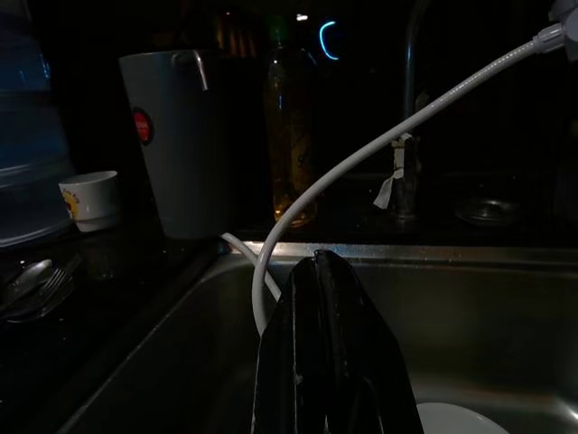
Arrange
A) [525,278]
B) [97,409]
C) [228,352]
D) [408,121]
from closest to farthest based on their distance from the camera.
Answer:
[97,409], [408,121], [525,278], [228,352]

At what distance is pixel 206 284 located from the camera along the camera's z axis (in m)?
0.456

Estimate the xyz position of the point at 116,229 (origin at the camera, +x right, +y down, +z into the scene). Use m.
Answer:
(-0.267, 0.029, 0.572)

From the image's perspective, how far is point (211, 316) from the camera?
45.2 centimetres

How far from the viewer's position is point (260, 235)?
0.509m

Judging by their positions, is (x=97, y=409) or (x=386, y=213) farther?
(x=386, y=213)

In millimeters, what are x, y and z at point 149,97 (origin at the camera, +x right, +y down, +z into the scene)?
(-164, -134, 433)

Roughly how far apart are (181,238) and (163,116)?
0.535ft

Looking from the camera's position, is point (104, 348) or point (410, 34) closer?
point (104, 348)

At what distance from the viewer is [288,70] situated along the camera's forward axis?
449 millimetres

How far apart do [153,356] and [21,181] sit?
344 millimetres

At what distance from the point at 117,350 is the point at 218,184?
233 mm

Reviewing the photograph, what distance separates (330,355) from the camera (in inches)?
2.65

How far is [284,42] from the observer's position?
0.449 m

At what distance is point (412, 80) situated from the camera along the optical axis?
420mm

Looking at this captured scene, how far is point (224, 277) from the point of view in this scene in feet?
1.549

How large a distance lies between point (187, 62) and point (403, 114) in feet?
0.853

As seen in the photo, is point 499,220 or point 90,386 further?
point 499,220

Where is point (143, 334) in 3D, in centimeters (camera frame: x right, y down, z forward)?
(-14.2, 12.1, 35.8)

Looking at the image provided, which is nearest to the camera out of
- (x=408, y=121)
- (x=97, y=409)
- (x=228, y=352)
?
(x=97, y=409)

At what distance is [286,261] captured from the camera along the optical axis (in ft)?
1.580

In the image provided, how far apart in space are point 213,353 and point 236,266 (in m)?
0.112

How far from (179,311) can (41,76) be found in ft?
1.440
